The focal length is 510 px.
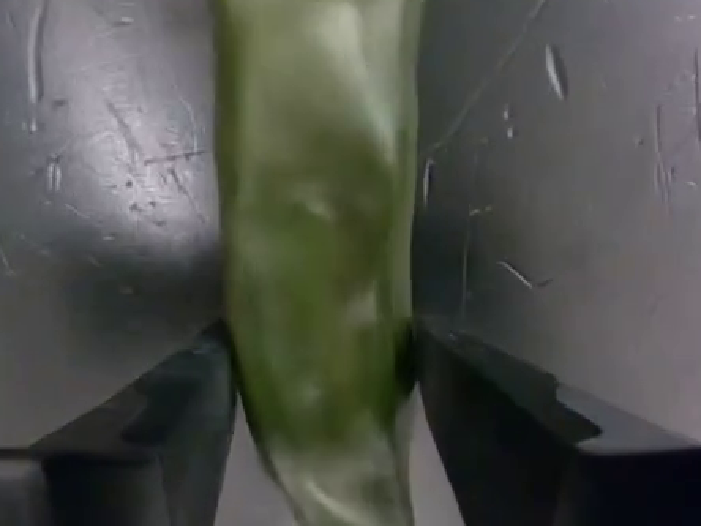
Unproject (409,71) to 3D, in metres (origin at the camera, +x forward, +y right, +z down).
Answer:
(0.103, 0.011, -0.038)

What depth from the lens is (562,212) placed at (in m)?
0.130

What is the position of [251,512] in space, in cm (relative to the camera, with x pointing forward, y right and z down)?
(13.3, -2.6, 6.5)

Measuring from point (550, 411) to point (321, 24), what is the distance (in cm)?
7.3

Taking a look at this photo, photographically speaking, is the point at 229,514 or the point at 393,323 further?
the point at 229,514

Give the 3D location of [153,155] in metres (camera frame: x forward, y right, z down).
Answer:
(0.113, -0.045, -0.024)

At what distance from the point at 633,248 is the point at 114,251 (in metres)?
0.125

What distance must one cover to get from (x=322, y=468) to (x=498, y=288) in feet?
0.195

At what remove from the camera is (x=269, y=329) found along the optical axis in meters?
0.100

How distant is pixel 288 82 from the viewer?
9.2 cm

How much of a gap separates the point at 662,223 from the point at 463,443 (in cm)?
8.3

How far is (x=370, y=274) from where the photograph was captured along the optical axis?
10.2cm

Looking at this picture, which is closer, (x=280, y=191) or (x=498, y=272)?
(x=280, y=191)

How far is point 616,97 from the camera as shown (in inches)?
5.00

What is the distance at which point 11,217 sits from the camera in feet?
0.360

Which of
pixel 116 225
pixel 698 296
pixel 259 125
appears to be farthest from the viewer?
pixel 698 296

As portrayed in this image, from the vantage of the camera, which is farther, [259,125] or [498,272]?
[498,272]

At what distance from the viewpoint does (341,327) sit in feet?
0.334

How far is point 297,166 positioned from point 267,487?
0.085 meters

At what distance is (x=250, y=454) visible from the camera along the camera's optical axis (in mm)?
128

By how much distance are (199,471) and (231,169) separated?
0.176ft

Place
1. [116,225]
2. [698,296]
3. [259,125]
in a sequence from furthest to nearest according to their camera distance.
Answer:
[698,296] > [116,225] > [259,125]

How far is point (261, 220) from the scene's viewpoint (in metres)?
0.097
